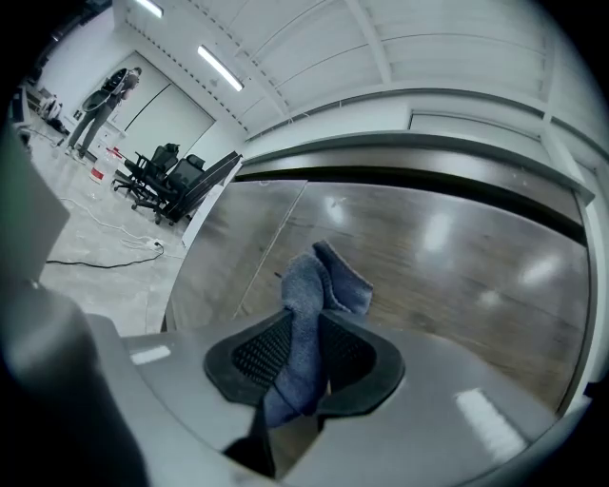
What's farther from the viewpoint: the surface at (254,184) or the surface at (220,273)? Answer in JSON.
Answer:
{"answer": "surface at (254,184)"}
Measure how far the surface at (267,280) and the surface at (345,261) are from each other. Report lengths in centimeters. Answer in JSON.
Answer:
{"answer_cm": 9.7}
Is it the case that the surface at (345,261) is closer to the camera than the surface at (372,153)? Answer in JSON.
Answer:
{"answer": true}
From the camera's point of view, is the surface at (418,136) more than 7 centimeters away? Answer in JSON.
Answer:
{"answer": true}
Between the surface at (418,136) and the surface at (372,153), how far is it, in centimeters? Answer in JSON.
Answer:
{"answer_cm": 6.4}
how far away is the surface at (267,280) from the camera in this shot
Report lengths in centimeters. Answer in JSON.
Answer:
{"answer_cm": 16.6}
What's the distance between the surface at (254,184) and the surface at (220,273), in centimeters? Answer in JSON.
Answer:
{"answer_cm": 21.4}
